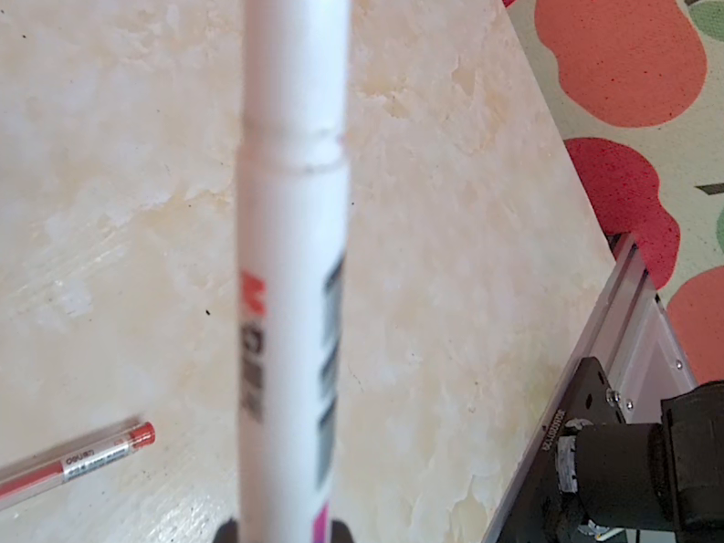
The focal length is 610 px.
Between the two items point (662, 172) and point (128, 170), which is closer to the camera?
point (128, 170)

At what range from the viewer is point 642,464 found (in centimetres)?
43.5

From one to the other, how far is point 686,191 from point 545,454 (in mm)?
347

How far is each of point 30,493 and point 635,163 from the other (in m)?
0.644

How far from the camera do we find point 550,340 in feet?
1.712

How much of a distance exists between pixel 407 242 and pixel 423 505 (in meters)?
0.143

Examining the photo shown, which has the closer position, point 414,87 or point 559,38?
point 414,87

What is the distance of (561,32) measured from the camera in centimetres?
65.4

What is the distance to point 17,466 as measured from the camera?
0.205 meters

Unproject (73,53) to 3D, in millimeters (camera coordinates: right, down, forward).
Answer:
(-126, -89, 244)

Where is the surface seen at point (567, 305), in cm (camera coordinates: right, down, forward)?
(17.0, 2.3, 55.6)

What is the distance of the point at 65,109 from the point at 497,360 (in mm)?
327

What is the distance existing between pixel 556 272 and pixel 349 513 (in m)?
0.312

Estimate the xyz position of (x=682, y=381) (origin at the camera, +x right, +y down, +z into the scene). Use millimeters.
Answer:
(329, 102, 712)

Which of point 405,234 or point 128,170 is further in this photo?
point 405,234

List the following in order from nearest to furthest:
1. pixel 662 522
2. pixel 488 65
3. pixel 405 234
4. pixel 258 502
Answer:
pixel 258 502 → pixel 405 234 → pixel 662 522 → pixel 488 65

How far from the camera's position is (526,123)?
0.577 metres

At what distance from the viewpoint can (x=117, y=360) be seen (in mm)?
239

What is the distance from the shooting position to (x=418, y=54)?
0.461 metres

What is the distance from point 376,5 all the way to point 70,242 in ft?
0.958

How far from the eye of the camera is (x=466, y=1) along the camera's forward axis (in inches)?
21.23

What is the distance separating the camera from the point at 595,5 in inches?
24.70

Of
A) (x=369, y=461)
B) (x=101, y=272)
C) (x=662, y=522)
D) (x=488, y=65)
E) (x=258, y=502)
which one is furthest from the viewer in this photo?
(x=488, y=65)
